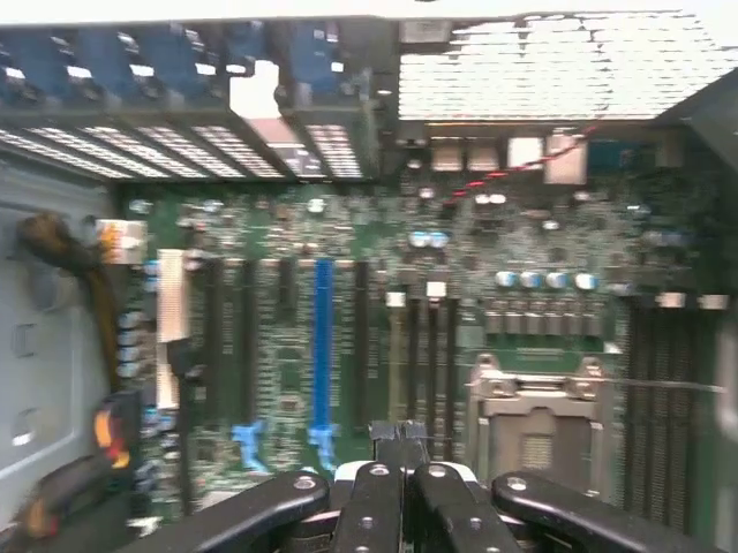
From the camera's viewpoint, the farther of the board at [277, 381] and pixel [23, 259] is the board at [277, 381].
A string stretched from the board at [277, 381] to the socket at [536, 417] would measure 14.1 cm.
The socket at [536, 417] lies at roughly 23.9 cm from the camera.
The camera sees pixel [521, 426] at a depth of 24.0 cm.
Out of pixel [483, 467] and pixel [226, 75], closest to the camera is pixel [226, 75].
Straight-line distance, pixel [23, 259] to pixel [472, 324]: 21.5 cm.
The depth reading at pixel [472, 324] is 24.5 cm.
